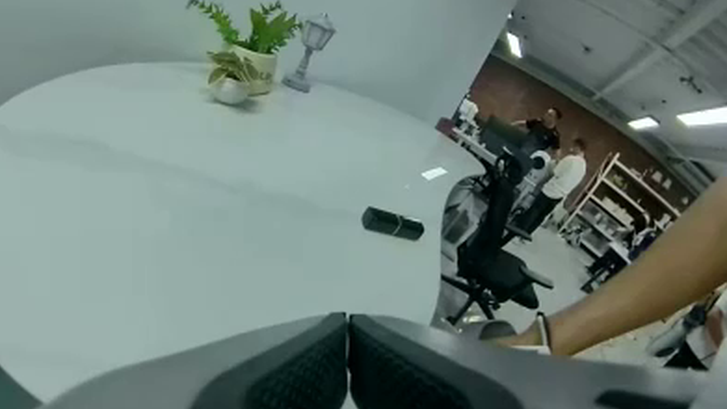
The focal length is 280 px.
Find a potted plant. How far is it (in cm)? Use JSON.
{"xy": [229, 79], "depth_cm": 38.8}
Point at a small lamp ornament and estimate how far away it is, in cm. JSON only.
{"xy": [317, 28], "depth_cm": 60.9}
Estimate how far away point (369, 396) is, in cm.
8.9
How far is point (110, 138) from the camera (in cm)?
23.4
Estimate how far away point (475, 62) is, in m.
1.802
